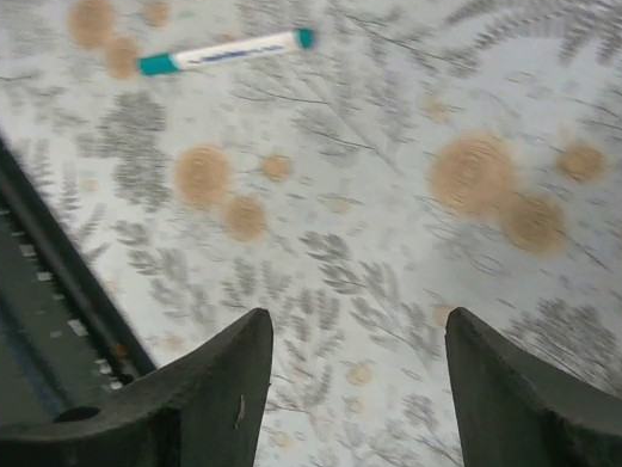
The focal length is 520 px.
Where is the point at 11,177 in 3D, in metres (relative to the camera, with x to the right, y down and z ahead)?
(-0.227, -0.042, 0.417)

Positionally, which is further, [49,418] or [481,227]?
[49,418]

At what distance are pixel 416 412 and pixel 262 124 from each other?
196 millimetres

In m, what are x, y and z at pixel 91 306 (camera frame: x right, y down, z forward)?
(-0.156, 0.053, 0.383)

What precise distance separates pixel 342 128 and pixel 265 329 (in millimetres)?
189

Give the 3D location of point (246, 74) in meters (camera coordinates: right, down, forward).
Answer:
(-0.039, -0.099, 0.333)

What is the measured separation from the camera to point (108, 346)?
0.375m

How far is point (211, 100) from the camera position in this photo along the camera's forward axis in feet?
1.126

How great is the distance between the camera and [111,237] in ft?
1.227

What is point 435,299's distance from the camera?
0.924 feet

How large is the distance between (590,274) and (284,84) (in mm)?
206

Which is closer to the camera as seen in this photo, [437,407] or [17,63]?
[437,407]

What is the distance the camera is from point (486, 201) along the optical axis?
0.272m

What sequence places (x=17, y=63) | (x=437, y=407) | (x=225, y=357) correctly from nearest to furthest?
(x=225, y=357) → (x=437, y=407) → (x=17, y=63)

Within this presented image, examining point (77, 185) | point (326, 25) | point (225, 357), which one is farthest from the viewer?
point (77, 185)

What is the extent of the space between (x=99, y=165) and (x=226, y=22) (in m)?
0.134

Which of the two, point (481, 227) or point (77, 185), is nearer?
point (481, 227)

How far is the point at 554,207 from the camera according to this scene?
0.845 ft

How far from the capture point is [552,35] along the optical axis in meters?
0.261

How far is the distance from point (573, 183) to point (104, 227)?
0.305m

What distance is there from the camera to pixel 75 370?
1.256 ft

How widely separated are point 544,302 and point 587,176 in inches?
2.70

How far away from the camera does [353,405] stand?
29.9 cm
